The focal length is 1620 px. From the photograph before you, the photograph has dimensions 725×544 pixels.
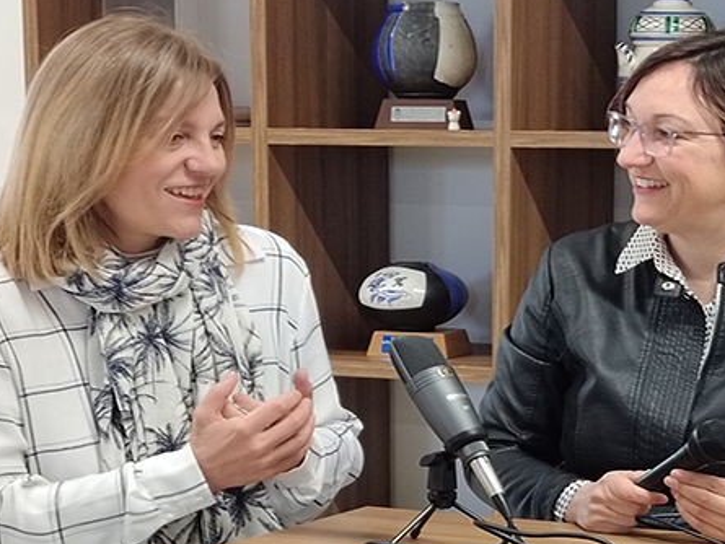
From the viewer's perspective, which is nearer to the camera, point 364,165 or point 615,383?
point 615,383

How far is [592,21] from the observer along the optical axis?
10.2ft

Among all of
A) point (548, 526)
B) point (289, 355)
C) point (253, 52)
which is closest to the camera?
point (548, 526)

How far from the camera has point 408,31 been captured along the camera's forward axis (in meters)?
3.09

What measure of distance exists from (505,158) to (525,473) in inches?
32.2

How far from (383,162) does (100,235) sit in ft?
4.14

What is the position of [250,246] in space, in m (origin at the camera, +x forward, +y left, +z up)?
(2.34, 0.16, 0.04)

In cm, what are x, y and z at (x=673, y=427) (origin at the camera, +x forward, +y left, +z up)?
(217, -42, -21)

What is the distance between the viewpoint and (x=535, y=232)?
2.96 meters

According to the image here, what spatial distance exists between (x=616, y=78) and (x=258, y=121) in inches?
27.3

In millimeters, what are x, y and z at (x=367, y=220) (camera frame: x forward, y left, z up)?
(3339, -11, 105)

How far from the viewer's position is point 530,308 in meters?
2.35

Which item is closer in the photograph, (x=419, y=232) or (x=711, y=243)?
(x=711, y=243)

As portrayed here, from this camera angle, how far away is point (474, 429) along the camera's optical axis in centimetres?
169

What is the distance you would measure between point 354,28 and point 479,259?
53cm

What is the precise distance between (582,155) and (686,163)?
922mm

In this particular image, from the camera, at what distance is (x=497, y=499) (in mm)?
1681

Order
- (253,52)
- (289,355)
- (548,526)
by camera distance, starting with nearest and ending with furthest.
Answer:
(548,526)
(289,355)
(253,52)

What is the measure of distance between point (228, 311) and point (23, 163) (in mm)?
333

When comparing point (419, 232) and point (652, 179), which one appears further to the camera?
point (419, 232)

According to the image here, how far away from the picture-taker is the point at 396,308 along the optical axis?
3.12 metres

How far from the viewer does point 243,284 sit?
229 centimetres

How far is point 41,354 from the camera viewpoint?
82.0 inches
